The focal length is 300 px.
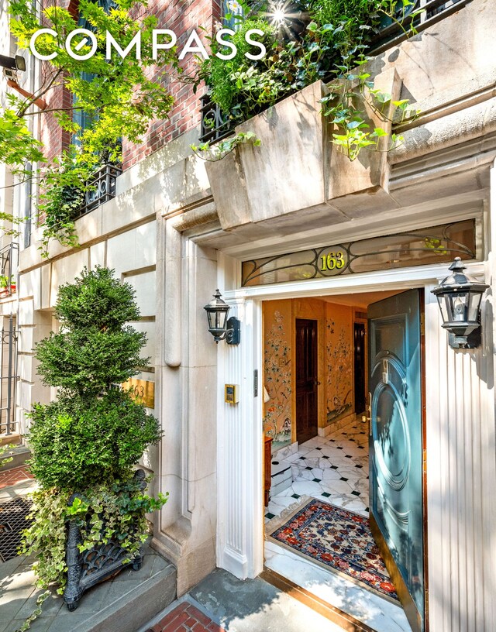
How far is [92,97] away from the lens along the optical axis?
302 centimetres

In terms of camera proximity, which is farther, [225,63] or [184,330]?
[184,330]

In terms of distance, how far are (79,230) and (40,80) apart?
4526 mm

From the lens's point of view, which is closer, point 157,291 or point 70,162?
point 157,291

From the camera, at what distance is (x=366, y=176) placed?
172cm

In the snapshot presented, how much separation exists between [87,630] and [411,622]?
7.86 ft

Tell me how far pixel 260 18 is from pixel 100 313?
2554 millimetres

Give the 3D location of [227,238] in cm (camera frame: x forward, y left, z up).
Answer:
(271, 18, 69)

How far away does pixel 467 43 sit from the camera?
151 cm

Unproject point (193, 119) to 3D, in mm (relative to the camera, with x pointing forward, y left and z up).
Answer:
(3008, 546, 1964)

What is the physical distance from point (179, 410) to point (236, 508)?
1092 mm

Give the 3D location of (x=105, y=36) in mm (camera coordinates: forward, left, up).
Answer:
(2887, 1364, 2681)

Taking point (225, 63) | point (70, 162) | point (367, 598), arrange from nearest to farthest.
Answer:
1. point (225, 63)
2. point (367, 598)
3. point (70, 162)

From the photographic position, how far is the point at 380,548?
10.3 feet

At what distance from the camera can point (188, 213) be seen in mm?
2730

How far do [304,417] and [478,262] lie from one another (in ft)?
17.6

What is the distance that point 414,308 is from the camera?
7.25ft

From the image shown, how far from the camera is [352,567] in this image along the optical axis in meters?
3.02

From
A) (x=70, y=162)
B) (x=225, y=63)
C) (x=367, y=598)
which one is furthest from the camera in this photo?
(x=70, y=162)

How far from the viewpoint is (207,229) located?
2.71 meters

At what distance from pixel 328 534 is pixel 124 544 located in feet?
7.78

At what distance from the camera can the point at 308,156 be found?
1917mm
